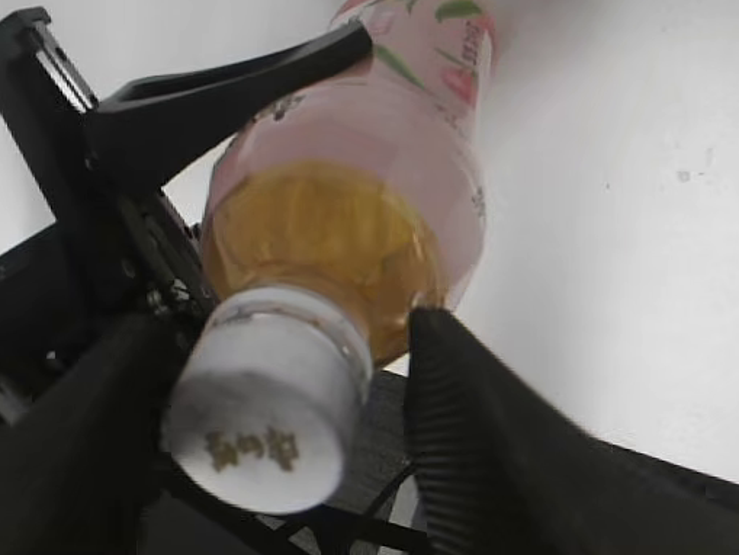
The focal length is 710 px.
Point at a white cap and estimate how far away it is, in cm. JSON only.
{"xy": [269, 394], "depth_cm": 10.1}
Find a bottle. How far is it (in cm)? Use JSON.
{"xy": [343, 221], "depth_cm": 12.8}
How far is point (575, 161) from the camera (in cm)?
27.9
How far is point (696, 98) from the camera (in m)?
0.248
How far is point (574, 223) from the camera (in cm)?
29.0
